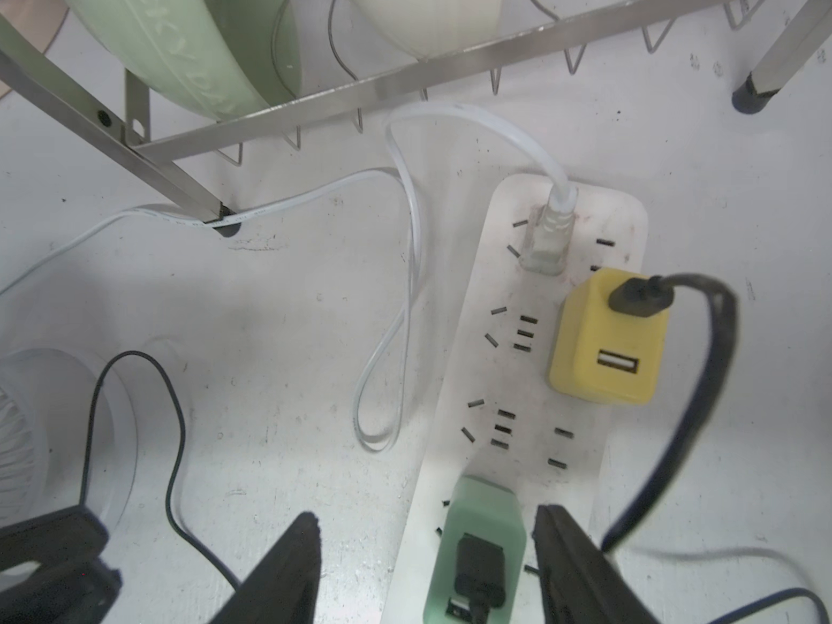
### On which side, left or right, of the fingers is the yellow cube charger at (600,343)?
It's right for the yellow cube charger at (600,343).

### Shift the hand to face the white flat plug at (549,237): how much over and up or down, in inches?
Shift 2.8 inches to the right and 1.6 inches up.

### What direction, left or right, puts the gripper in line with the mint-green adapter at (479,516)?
Right, that's it.

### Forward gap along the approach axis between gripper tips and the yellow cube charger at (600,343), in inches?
About 2.0 inches.

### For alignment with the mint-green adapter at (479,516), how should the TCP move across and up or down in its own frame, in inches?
In the end effector's frame, pointing the fingers straight at the mint-green adapter at (479,516) calls for a shift of 1.2 inches to the right and 1.6 inches down.

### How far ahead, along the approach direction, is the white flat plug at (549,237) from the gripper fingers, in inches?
It's 4.3 inches.

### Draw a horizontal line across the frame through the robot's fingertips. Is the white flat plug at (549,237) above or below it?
In the frame, the white flat plug at (549,237) is above the robot's fingertips.

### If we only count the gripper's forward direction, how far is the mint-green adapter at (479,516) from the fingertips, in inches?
1.2 inches ahead.

